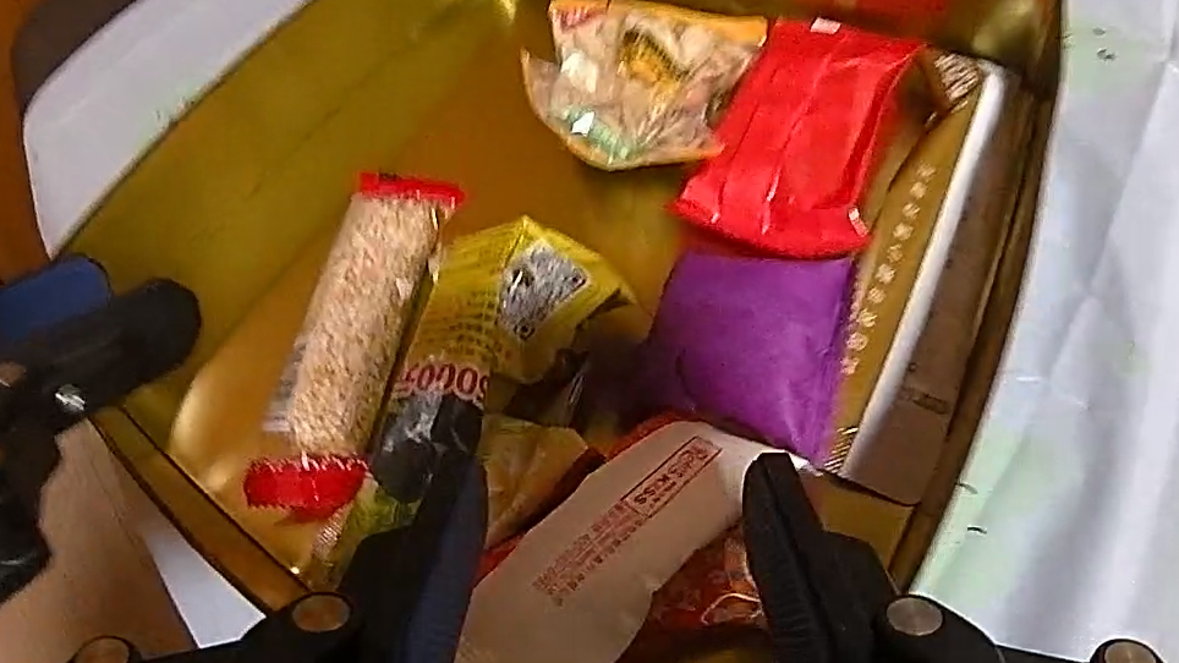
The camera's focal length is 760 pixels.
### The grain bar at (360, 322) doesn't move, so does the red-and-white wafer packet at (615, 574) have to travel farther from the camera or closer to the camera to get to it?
farther

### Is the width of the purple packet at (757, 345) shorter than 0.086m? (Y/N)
Y

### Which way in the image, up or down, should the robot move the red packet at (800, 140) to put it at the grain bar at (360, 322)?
down

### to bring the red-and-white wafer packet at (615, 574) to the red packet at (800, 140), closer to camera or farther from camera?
farther

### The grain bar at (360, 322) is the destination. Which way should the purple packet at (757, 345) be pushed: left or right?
left

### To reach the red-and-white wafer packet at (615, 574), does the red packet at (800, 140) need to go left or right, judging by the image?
left

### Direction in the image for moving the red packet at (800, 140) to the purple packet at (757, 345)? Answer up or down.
down

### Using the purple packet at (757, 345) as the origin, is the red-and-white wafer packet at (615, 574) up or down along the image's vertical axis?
down

